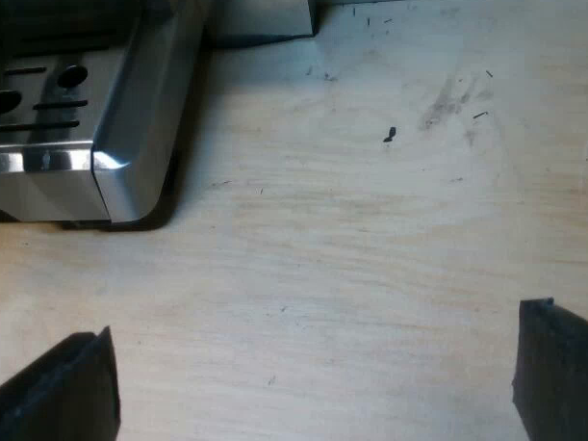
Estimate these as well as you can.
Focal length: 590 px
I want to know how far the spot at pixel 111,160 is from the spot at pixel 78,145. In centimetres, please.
2.0 centimeters
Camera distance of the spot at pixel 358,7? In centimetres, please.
43.8 centimeters
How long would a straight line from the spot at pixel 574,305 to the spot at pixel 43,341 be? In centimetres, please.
27.2 centimeters
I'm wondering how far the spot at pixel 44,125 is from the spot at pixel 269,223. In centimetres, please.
13.7 centimeters
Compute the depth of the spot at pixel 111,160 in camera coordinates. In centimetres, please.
31.4 centimeters
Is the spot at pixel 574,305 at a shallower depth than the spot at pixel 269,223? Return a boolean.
True
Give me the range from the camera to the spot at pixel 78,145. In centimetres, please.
31.8 centimeters
